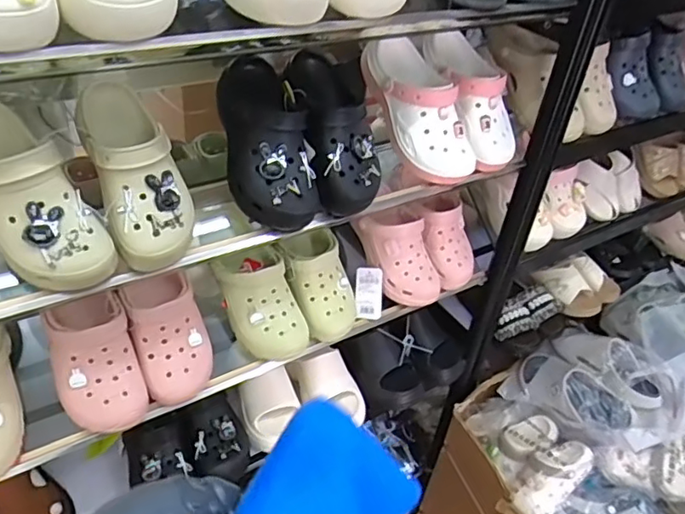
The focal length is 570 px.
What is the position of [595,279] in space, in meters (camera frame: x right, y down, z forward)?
(0.653, 0.058, 1.477)

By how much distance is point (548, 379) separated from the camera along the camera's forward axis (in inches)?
54.60

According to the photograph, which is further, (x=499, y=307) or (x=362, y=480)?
(x=499, y=307)

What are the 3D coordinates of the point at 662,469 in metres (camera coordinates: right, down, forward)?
(0.669, 0.444, 1.197)

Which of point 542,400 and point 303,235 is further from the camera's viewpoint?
point 542,400

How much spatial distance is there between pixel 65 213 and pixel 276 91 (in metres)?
0.318

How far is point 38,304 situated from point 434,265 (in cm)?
66.9

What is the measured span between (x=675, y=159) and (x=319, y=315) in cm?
107.6

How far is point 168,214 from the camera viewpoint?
64.4 centimetres

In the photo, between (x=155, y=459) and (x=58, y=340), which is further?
(x=155, y=459)

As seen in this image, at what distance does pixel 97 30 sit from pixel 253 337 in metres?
0.503

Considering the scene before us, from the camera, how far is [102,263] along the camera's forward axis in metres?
0.617

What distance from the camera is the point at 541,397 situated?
1362 mm

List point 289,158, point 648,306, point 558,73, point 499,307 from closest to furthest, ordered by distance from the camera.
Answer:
point 289,158, point 558,73, point 499,307, point 648,306

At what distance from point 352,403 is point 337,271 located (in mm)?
300

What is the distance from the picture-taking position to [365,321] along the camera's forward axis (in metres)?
1.007

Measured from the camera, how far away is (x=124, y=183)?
0.626 m

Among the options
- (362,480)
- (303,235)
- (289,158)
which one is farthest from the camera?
(303,235)

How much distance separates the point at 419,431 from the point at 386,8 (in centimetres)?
121.1

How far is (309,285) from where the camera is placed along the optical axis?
3.033 feet

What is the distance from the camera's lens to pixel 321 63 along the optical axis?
82.6 centimetres

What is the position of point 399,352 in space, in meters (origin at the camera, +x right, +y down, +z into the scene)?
(0.116, 0.195, 1.164)

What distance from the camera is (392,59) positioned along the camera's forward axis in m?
0.877
